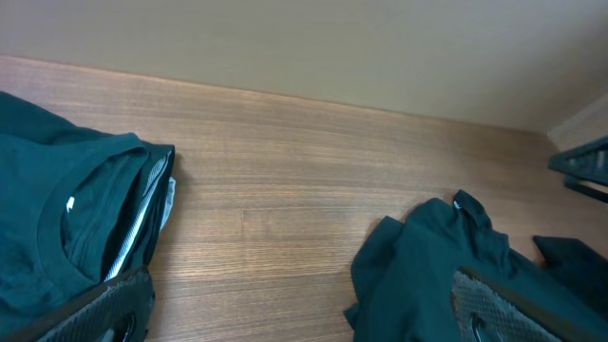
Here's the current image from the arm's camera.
Query: What is the depth value of the pale wall at 332,38?
Result: About 556 millimeters
